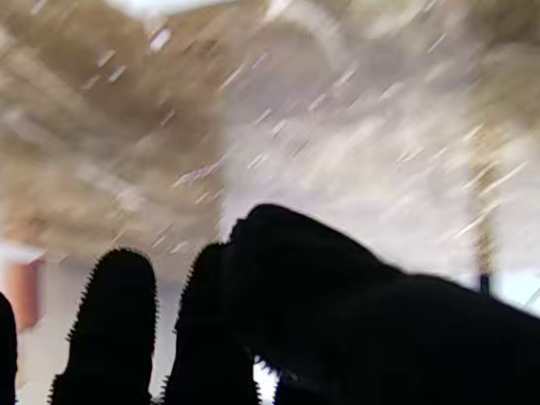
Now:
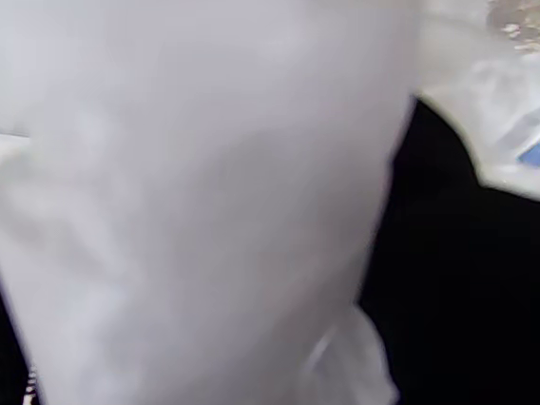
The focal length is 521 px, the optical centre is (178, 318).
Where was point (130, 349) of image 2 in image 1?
out of view
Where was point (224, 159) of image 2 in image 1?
out of view
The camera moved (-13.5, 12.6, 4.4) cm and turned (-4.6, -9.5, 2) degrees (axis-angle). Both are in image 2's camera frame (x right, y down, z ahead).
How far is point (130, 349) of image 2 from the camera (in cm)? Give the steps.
In image 1: out of view, so can't triangulate
Estimated depth ≈ 8.0 cm
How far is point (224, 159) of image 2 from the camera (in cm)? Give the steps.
In image 1: out of view, so can't triangulate
Estimated depth ≈ 8.2 cm
